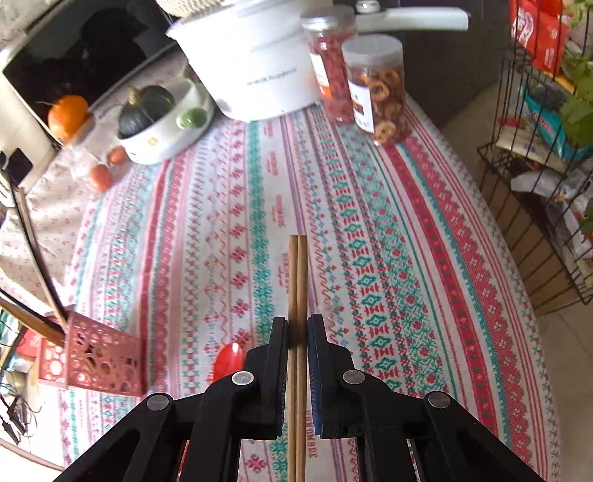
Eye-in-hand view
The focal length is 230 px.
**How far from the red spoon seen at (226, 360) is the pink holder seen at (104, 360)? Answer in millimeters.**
I get 124 mm.

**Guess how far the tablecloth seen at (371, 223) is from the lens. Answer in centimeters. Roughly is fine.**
Close to 25 cm.

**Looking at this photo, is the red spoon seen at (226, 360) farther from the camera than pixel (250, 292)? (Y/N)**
N.

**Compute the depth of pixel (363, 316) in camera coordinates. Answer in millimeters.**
Somewhere near 211 mm.

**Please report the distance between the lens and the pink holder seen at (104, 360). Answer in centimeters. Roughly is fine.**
Estimated at 19 cm.

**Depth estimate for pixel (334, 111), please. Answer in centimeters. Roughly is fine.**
About 31 cm.

